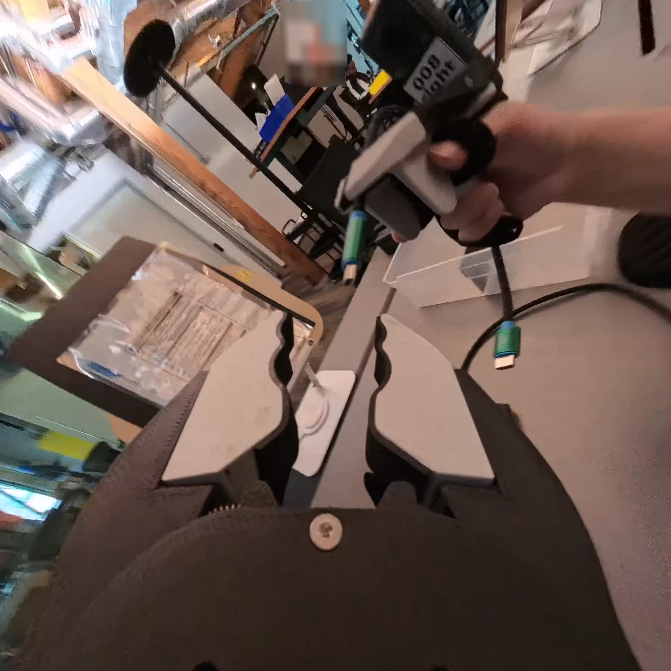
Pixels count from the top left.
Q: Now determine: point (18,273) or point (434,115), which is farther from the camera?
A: Point (18,273).
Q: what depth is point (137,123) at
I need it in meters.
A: Around 2.45 metres.
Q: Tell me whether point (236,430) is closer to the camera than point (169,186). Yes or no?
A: Yes.
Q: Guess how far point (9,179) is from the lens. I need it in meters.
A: Around 2.36 metres.
